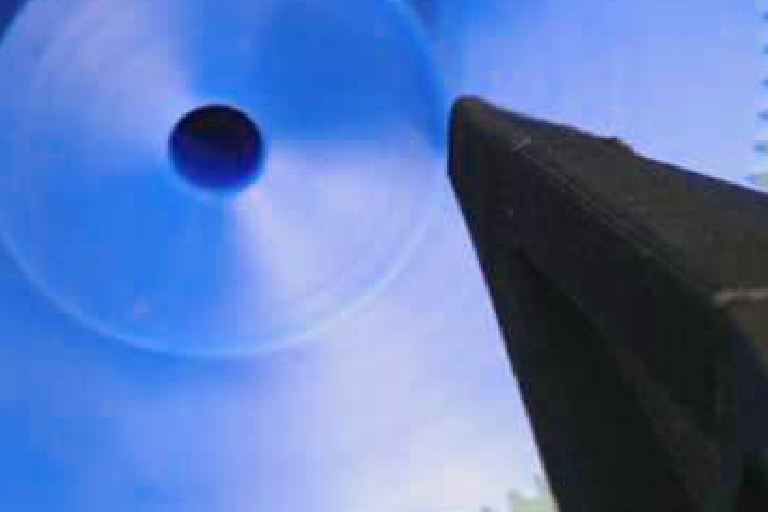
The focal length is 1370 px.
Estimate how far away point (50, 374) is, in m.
0.190
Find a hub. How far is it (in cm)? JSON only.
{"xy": [210, 180], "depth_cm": 17.6}
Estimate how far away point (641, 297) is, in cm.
10.9
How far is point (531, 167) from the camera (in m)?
0.134
